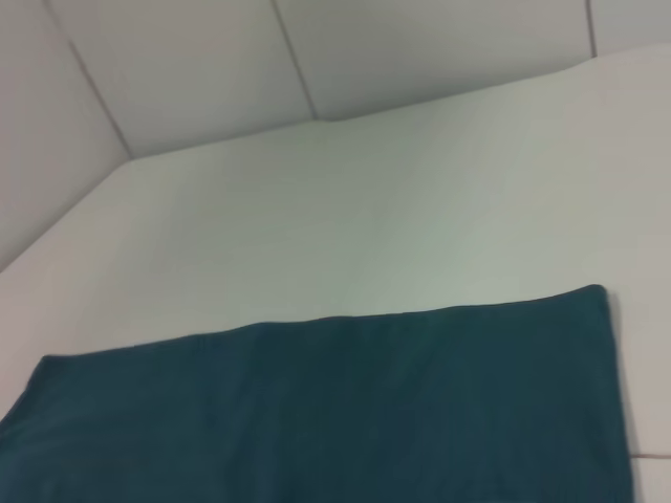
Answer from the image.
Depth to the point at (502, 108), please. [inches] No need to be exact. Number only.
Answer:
30
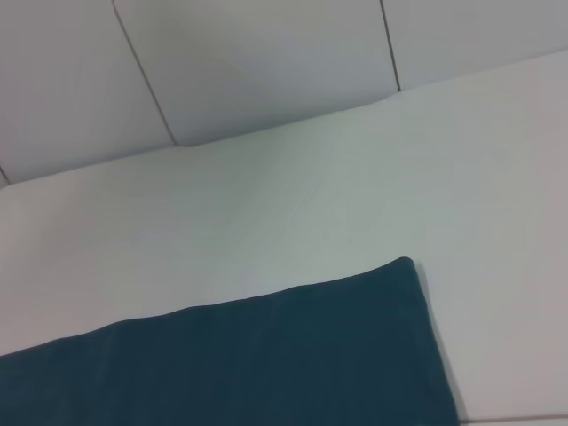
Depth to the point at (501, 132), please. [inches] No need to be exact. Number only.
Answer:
25
